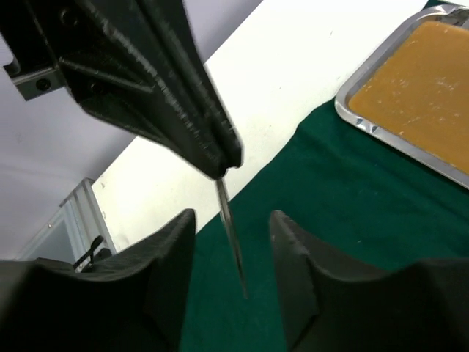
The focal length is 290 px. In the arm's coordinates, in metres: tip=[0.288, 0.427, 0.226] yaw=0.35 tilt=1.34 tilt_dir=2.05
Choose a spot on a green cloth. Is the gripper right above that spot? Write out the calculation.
Green cloth: at (352, 191)
Where the gripper would land: (324, 264)
Gap right in the image ≈ 0.044 m
Gap up in the image ≈ 0.079 m
Image right, in the arm's axes = (cos(yaw), sin(yaw)) = (cos(0.35), sin(0.35)) = (0.939, 0.343)
Image up, in the arm's axes = (-sin(yaw), cos(yaw)) = (-0.343, 0.939)
Move = gap right * image right + gap up * image up = 0.044 * (0.939, 0.343) + 0.079 * (-0.343, 0.939) = (0.014, 0.089) m
Target = tip + move = (0.288, 0.427) + (0.014, 0.089) = (0.302, 0.516) m
Distance to move = sqrt(0.014^2 + 0.089^2) = 0.090 m
Lined up (within 0.02 m)? 0.090 >= 0.02, so no
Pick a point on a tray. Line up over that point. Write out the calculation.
Tray: at (455, 15)
Where the gripper would land: (324, 264)
Gap right in the image ≈ 0.197 m
Gap up in the image ≈ 0.280 m
Image right, in the arm's axes = (cos(yaw), sin(yaw)) = (cos(0.35), sin(0.35)) = (0.939, 0.343)
Image up, in the arm's axes = (-sin(yaw), cos(yaw)) = (-0.343, 0.939)
Move = gap right * image right + gap up * image up = 0.197 * (0.939, 0.343) + 0.280 * (-0.343, 0.939) = (0.089, 0.330) m
Target = tip + move = (0.288, 0.427) + (0.089, 0.330) = (0.377, 0.757) m
Distance to move = sqrt(0.089^2 + 0.330^2) = 0.342 m
Lined up before moving (within 0.02 m)? 0.342 >= 0.02, so no
